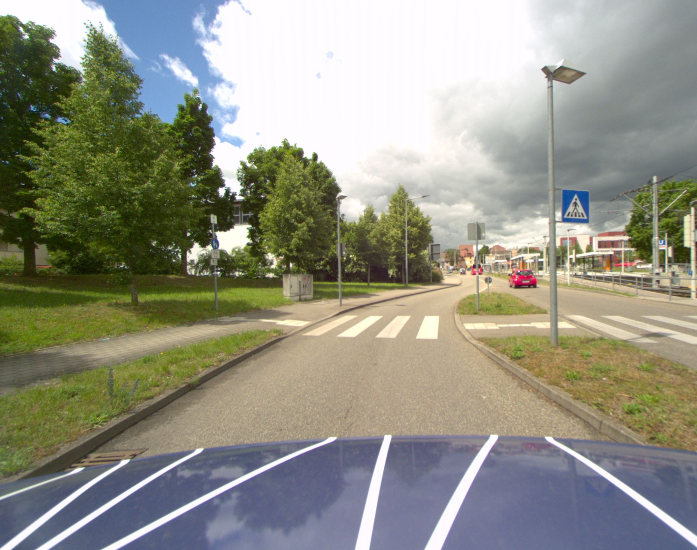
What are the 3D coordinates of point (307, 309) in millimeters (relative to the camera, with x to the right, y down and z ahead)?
(-1627, 1520, 13906)

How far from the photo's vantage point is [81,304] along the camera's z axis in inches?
490

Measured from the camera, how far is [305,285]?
55.5ft

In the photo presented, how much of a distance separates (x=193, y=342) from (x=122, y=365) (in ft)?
6.11

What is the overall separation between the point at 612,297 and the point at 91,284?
27004 mm

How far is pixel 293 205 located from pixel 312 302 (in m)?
5.61

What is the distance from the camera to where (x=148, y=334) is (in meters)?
9.21

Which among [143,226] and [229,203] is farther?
[229,203]

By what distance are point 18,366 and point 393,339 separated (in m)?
7.23

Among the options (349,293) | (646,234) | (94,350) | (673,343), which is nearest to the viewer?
(673,343)

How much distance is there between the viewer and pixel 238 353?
6.68 m

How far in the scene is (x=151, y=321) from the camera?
10.0 m

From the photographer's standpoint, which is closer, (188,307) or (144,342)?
(144,342)

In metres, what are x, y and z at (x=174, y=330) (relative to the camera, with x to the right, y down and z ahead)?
(-4.90, 1.61, 9.76)

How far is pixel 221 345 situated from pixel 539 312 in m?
9.87

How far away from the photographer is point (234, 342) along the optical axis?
771 centimetres

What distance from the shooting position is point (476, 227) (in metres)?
10.4

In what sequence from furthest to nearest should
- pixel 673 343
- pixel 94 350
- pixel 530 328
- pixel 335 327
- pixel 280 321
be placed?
pixel 280 321
pixel 335 327
pixel 530 328
pixel 94 350
pixel 673 343

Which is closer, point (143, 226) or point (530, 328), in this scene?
point (530, 328)

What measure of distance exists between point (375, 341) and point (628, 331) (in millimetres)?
6549

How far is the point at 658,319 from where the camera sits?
27.7 feet

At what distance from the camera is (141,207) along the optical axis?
10159 mm

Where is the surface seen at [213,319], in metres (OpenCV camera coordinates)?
(-4.46, 1.50, 11.32)
